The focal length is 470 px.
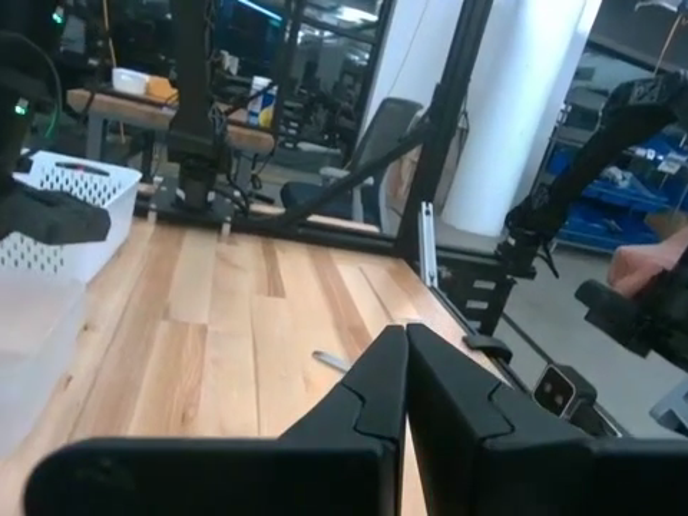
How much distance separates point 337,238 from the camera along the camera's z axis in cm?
79.1

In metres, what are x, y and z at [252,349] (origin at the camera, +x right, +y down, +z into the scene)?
(-0.086, 0.087, 0.446)

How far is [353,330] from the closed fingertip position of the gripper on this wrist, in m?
0.427

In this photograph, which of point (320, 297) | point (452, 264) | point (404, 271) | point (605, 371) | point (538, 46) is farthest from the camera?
point (538, 46)

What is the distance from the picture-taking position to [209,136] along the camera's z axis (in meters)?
0.658

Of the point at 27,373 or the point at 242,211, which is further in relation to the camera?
the point at 242,211

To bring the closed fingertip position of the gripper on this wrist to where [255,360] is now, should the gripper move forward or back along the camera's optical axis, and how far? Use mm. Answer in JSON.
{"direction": "forward", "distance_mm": 323}

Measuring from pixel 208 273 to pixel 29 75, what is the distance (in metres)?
0.330

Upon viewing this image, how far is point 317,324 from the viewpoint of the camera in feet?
1.714

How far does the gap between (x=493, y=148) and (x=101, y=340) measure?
4333mm

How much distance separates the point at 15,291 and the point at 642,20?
18.586 ft

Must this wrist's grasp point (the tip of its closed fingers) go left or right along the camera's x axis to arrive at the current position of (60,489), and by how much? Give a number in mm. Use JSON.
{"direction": "left", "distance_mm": 37}

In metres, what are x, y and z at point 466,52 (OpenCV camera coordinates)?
(0.189, -0.316, 0.705)

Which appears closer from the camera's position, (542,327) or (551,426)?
(551,426)

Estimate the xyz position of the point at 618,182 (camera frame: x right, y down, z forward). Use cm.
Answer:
(265.5, -72.9, 433.9)

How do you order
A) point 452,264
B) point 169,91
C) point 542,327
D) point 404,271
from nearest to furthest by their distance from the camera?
point 404,271 < point 452,264 < point 169,91 < point 542,327

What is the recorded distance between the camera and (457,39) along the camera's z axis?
705 millimetres

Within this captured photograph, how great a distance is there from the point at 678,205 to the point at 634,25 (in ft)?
6.044

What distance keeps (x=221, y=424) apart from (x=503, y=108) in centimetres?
438.1

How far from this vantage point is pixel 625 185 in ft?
14.201

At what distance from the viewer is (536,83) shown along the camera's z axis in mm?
4052

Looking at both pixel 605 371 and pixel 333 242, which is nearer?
pixel 333 242

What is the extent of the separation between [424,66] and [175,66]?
4086mm

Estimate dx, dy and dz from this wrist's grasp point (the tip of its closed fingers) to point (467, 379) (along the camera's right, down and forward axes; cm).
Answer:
(0.4, 0.0, -3.4)

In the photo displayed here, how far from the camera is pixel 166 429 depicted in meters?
0.327

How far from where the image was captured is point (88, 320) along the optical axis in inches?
16.83

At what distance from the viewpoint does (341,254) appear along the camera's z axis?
76.3cm
